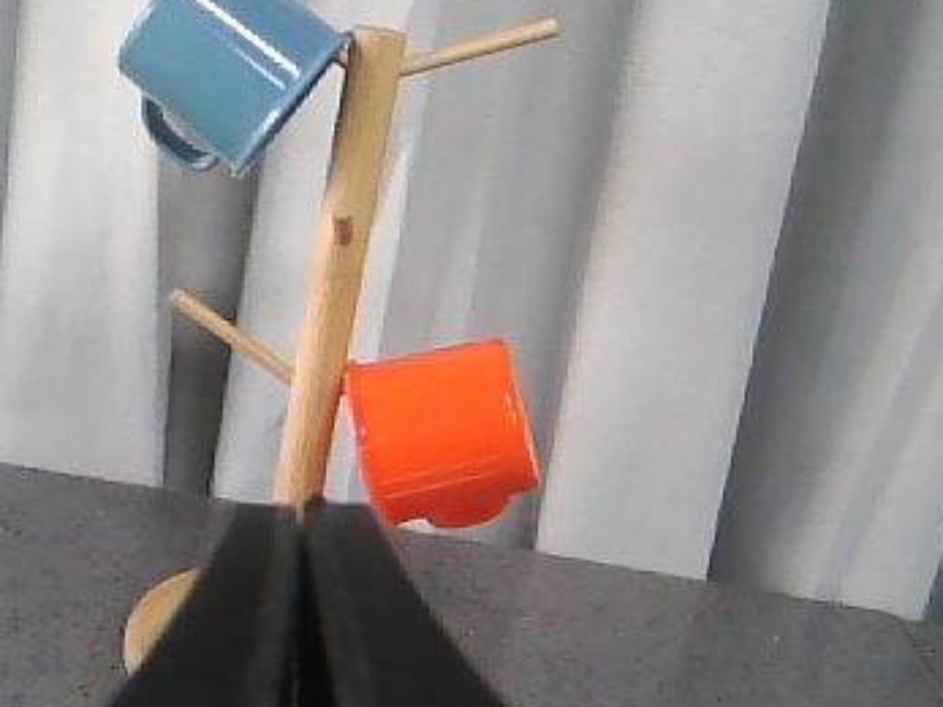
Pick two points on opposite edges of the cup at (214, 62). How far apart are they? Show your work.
True size ~ 6.8 cm
Opposite edges: (144, 10), (286, 116)
Apparent size = sqrt((286 - 144)**2 + (116 - 10)**2) = 177 px
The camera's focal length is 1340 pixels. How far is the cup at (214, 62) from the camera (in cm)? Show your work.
Distance from the camera = focal length * true size / apparent size = 1340 * 6.8 / 177 = 51.5 cm
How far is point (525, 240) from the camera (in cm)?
71.7
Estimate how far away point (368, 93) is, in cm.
51.4
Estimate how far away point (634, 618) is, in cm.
69.0
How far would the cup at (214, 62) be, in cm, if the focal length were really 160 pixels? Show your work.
Distance from the camera = focal length * true size / apparent size = 160 * 6.8 / 177 = 6.1 cm
